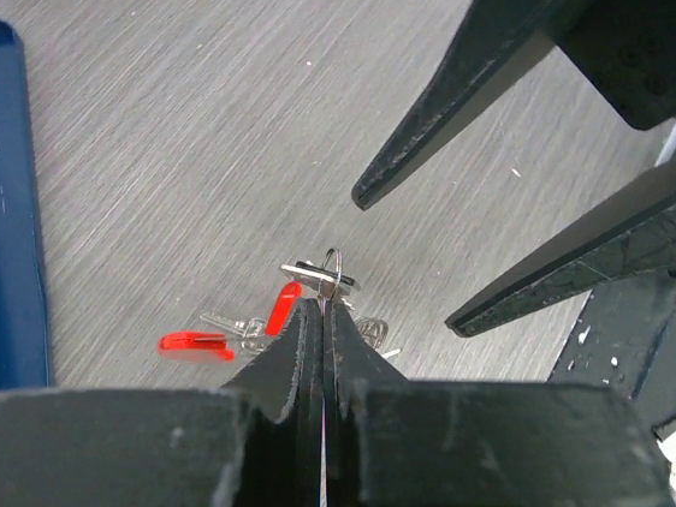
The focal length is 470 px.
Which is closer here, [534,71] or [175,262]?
[175,262]

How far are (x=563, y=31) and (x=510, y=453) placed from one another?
128 millimetres

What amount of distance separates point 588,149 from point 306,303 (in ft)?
1.175

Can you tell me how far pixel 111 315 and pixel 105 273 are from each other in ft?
0.100

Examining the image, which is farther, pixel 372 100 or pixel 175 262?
pixel 372 100

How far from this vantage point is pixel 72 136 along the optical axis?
0.352 m

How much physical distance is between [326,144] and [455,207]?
112 mm

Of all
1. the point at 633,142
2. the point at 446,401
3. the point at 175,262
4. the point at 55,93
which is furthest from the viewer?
the point at 633,142

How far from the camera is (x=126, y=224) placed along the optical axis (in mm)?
338

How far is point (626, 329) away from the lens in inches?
14.08

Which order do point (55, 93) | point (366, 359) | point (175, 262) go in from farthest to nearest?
point (55, 93) → point (175, 262) → point (366, 359)

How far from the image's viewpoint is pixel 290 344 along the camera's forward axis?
0.102 metres

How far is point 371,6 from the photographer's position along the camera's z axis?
41.3 cm

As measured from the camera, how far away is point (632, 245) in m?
0.099

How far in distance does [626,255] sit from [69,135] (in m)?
0.376

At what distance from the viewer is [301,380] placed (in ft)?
0.270

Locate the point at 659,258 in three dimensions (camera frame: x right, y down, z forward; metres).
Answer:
(0.067, 0.001, 0.098)

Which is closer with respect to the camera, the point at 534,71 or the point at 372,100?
the point at 372,100

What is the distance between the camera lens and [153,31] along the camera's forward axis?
383 millimetres

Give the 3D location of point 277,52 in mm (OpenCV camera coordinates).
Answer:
(-51, -168, 390)

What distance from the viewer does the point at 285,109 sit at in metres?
0.377

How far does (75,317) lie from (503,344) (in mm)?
301

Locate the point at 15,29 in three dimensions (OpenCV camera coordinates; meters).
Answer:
(-0.251, -0.174, 0.358)
